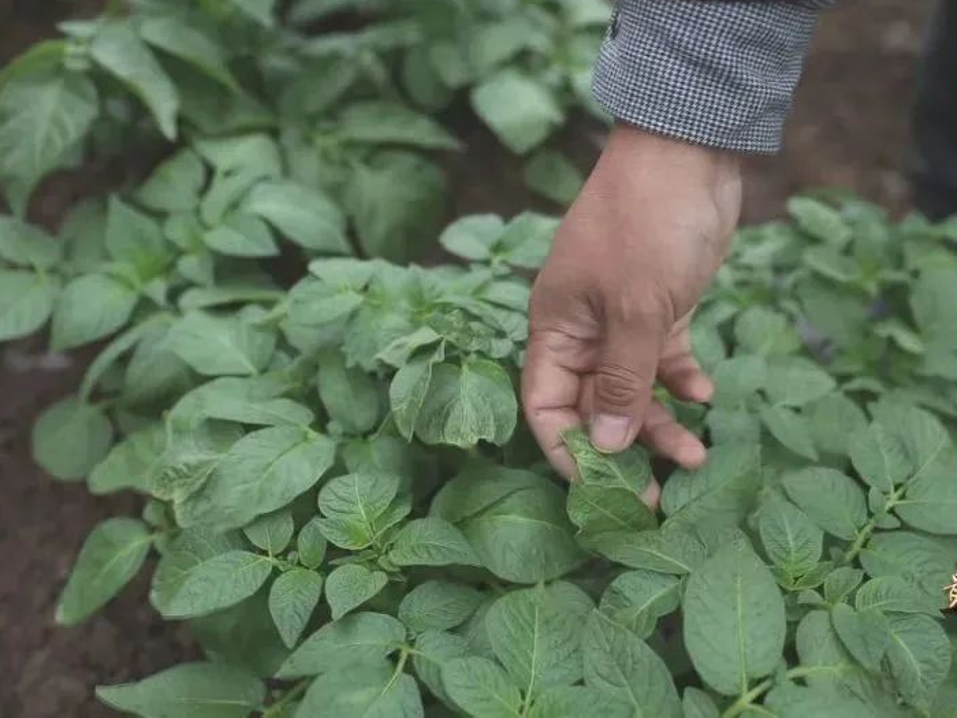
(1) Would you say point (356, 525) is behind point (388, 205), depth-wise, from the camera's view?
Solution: nope
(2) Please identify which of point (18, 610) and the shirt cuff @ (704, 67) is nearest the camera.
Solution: shirt cuff @ (704, 67)
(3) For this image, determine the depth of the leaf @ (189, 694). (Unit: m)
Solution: 0.921
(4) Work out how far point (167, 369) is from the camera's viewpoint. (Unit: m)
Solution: 1.072
